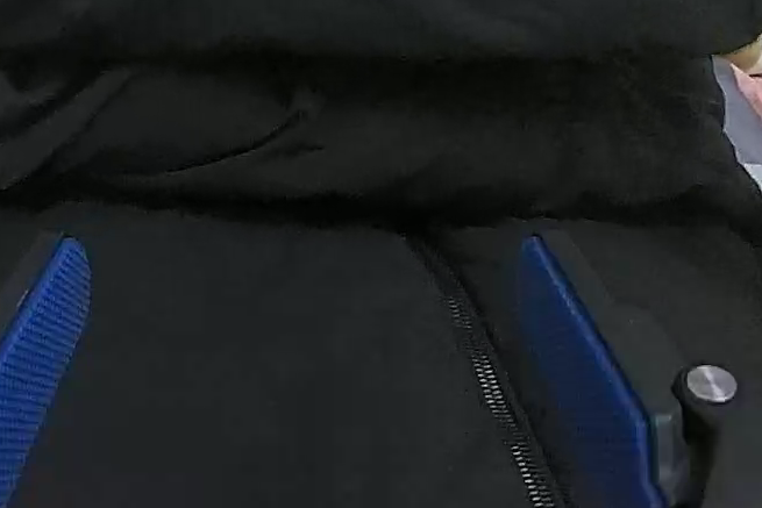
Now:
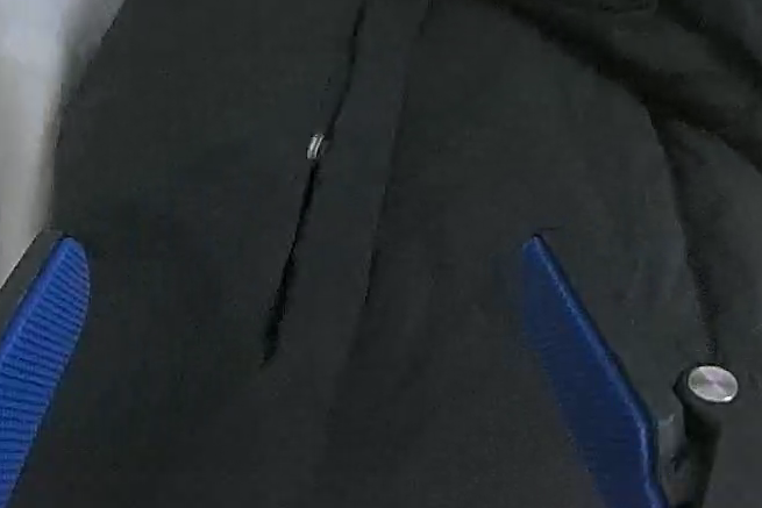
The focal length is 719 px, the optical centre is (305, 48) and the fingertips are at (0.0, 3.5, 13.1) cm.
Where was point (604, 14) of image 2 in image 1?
[243, 158]
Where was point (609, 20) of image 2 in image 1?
[252, 162]
